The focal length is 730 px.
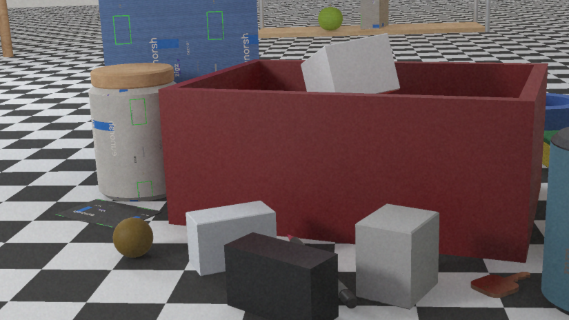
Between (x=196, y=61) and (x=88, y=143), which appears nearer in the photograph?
(x=196, y=61)

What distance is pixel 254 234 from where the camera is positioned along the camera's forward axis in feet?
1.617

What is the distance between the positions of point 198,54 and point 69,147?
0.863 feet

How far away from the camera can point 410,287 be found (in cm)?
46.6

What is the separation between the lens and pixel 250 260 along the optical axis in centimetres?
46.3

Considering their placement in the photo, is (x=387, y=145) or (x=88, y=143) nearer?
(x=387, y=145)

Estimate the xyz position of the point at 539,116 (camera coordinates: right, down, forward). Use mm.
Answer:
(206, -35, 593)

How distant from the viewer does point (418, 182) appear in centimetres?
55.2

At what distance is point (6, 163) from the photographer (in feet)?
2.871

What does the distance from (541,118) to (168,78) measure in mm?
341

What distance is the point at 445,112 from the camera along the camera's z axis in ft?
1.745

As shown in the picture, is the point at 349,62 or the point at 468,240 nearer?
the point at 468,240

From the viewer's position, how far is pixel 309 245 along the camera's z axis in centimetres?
58.6

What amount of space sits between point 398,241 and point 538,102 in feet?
0.612

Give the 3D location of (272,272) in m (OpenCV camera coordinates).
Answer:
(-0.008, 0.069, 0.453)

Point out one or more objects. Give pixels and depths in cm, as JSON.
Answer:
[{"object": "ball", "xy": [133, 237], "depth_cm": 55.6}, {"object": "key", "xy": [498, 284], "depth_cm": 49.7}, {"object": "block", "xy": [396, 255], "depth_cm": 46.6}, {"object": "card", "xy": [106, 212], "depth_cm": 68.0}]

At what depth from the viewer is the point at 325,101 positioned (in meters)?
0.563

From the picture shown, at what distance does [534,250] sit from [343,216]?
147 mm
